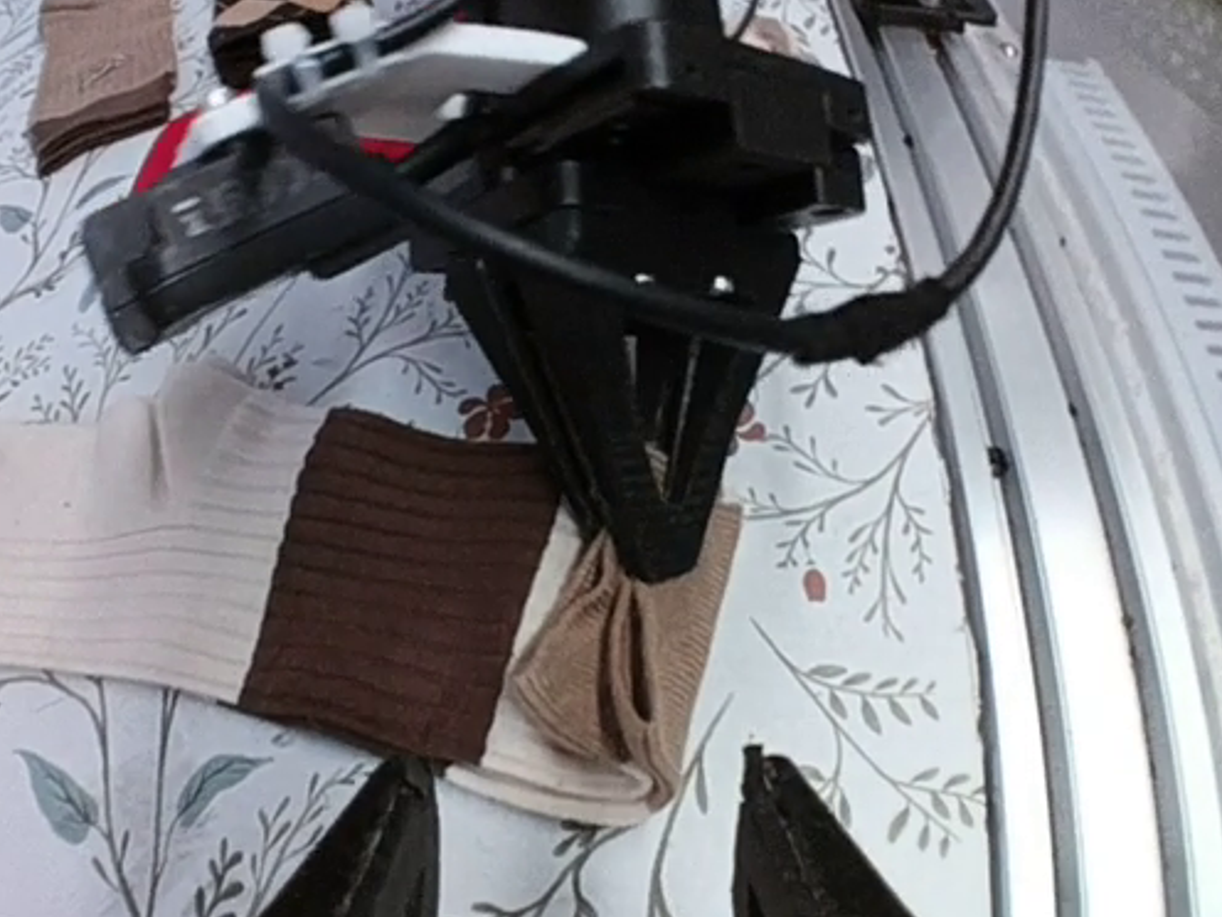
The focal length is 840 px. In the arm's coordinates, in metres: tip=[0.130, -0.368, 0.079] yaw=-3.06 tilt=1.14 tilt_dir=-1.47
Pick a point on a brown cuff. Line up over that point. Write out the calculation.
Brown cuff: pixel (412, 546)
Spot straight below the gripper: (603, 859)
Gap right in the image ≈ -0.043 m
Gap up in the image ≈ 0.069 m
Image right, in the arm's axes = (cos(yaw), sin(yaw)) = (cos(-3.06), sin(-3.06)) = (-0.997, -0.082)
Image up, in the arm's axes = (-sin(yaw), cos(yaw)) = (0.082, -0.997)
Move = gap right · image right + gap up · image up = -0.043 · (-0.997, -0.082) + 0.069 · (0.082, -0.997) = (0.049, -0.065) m
Target = tip + move = (0.130, -0.368) + (0.049, -0.065) = (0.179, -0.433) m
Length of the move = √(0.049² + (-0.065)²) = 0.081 m
Already lined up (within 0.02 m)? 0.081 ≥ 0.02, so no
